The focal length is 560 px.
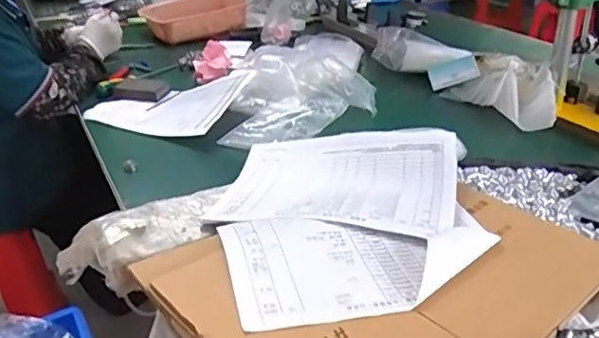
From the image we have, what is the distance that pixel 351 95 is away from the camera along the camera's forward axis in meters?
1.049

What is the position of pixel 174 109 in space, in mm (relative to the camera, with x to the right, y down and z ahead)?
(-234, -111, 1054)

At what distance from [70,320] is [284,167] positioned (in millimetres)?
568

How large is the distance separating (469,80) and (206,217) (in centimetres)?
68.2

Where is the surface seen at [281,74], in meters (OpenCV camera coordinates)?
(-0.034, -0.174, 1.036)

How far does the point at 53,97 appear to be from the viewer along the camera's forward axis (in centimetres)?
104.9

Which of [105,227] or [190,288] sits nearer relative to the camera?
[190,288]

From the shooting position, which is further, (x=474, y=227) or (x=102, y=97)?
(x=102, y=97)

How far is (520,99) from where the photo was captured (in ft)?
3.449

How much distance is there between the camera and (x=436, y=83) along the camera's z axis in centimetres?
115.6

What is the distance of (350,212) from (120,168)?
16.35 inches

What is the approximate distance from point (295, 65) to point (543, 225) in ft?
1.864

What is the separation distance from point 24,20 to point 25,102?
0.514ft

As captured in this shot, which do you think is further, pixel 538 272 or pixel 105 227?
pixel 105 227

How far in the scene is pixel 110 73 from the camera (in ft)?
3.851

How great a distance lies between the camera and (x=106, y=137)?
3.219 feet

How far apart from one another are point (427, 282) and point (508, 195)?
0.295 meters

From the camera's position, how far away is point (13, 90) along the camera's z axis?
1.061 meters

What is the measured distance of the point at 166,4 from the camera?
1.511 metres

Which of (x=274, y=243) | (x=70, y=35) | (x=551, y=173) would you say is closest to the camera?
(x=274, y=243)

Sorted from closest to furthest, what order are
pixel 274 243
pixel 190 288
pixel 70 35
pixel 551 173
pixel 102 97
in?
pixel 190 288 < pixel 274 243 < pixel 551 173 < pixel 102 97 < pixel 70 35

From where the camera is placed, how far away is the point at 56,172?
113.0 cm

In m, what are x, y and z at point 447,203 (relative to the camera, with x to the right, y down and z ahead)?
(0.169, 0.039, 0.639)
